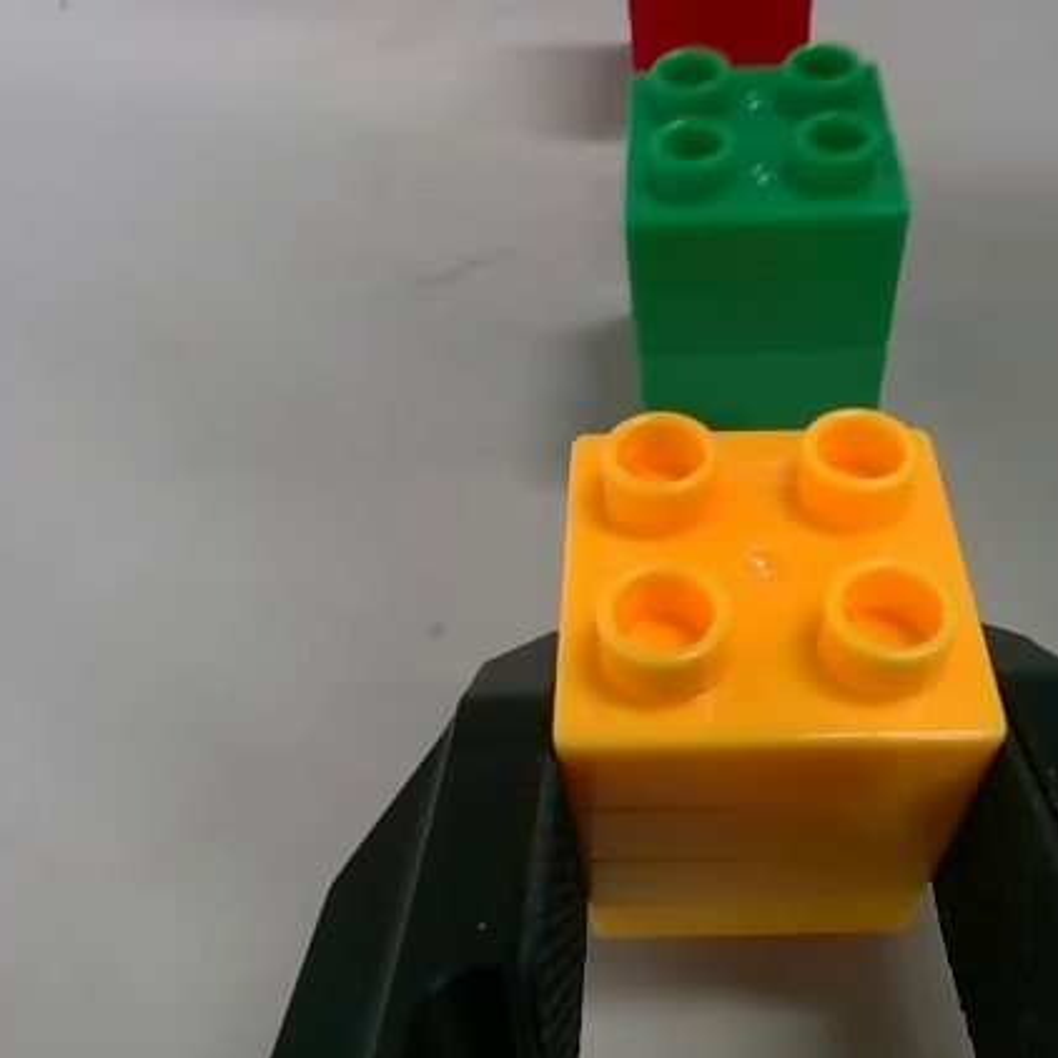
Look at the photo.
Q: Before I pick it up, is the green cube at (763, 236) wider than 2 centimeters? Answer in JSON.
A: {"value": true}
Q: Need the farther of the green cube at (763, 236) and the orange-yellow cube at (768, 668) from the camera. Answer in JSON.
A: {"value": "green cube"}
